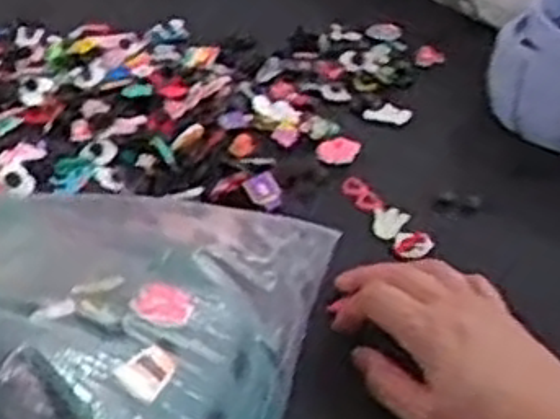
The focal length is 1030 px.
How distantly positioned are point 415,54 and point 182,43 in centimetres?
19.2

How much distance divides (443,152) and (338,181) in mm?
80

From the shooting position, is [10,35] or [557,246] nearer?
[557,246]

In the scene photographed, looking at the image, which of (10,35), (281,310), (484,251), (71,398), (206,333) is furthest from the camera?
(10,35)

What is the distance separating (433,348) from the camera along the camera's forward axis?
0.539 m

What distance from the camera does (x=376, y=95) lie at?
30.75 inches

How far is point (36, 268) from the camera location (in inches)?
19.71

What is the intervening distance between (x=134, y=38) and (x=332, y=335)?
355 mm

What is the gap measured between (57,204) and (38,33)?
33.5 centimetres

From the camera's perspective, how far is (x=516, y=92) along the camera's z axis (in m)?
0.754

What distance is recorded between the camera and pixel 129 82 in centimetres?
78.6

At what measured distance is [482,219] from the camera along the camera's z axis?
674mm

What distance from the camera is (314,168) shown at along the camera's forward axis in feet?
2.325

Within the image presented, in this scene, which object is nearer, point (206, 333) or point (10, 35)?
point (206, 333)

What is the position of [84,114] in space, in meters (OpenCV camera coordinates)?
(-0.147, -0.071, 0.759)

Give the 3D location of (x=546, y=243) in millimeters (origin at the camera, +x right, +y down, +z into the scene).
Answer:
(166, 21, 662)

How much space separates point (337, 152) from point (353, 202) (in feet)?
0.158

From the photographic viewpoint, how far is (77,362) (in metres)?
0.425

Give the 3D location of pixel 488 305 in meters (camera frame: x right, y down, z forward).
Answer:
(0.111, 0.051, 0.567)

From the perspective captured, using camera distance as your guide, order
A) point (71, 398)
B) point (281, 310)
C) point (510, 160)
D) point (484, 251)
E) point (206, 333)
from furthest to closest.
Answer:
point (510, 160), point (484, 251), point (281, 310), point (206, 333), point (71, 398)

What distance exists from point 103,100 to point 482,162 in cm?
28.2

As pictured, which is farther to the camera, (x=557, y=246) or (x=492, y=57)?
(x=492, y=57)

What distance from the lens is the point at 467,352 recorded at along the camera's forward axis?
54.0 centimetres
